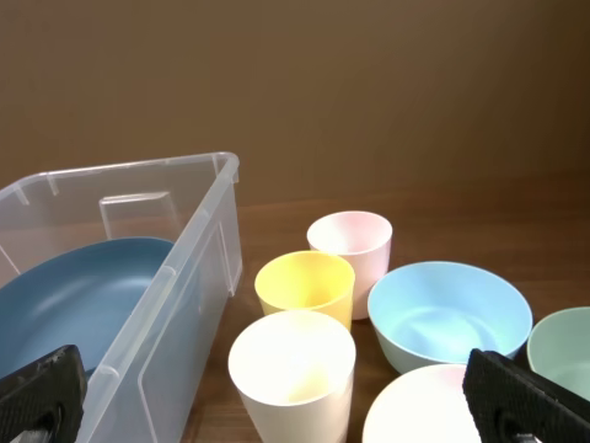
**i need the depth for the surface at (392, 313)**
The estimated depth of the surface at (392, 313) from the camera is 358 millimeters.

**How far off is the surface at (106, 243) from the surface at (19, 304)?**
The surface at (19, 304) and the surface at (106, 243) are 100 millimeters apart.

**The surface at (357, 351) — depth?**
The camera depth at the surface at (357, 351) is 344 millimeters.

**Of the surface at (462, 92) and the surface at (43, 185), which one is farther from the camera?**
Between the surface at (43, 185) and the surface at (462, 92), the one lying at greater depth is the surface at (462, 92).

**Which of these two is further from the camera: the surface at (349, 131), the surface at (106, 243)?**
Comparing how far the surface at (349, 131) and the surface at (106, 243) are from the camera, the farther is the surface at (349, 131).

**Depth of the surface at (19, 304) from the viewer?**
The camera sees the surface at (19, 304) at a depth of 376 millimeters.

